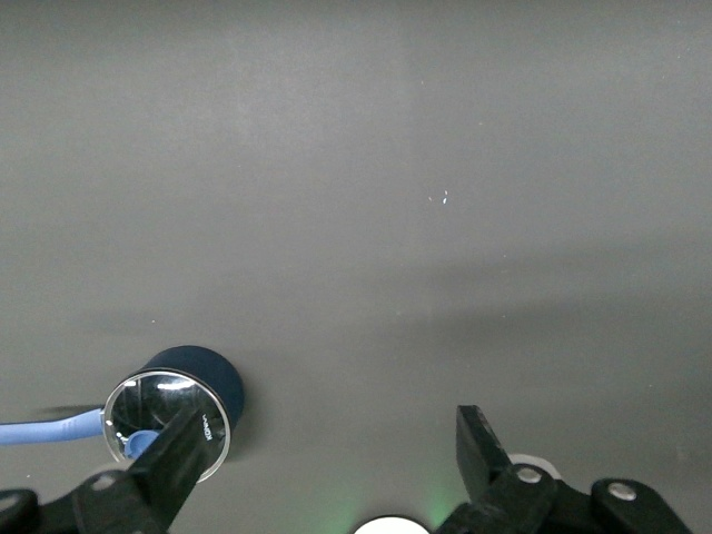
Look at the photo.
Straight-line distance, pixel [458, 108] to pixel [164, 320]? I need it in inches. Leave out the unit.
19.5
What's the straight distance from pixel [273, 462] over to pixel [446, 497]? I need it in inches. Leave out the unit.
11.1
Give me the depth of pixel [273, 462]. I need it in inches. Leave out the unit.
26.6
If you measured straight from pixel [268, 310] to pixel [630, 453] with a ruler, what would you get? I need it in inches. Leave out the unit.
23.0
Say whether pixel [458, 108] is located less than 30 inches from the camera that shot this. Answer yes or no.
Yes
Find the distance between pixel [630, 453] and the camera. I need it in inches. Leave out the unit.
25.5
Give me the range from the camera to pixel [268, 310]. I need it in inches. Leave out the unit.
24.0
